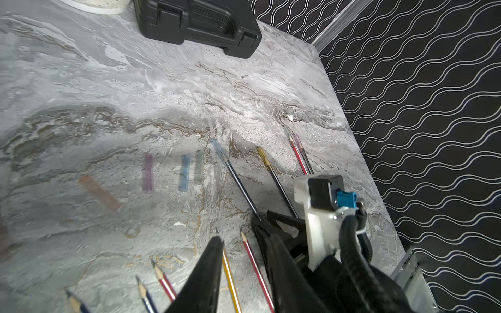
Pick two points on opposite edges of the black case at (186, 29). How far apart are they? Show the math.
True size ≈ 22.3 cm
Edges: (139, 29), (259, 29)
Size in the image = 259 - 139 = 120 px
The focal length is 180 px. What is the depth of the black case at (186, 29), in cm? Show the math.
Distance = focal length · true size / size in the image = 180 · 22.3 / 120 = 33.5 cm
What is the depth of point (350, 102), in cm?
63.8
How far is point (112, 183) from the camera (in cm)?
20.0
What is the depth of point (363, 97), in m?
0.601
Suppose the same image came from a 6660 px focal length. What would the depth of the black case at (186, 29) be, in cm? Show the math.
Distance = focal length · true size / size in the image = 6660 · 22.3 / 120 = 1237.7 cm
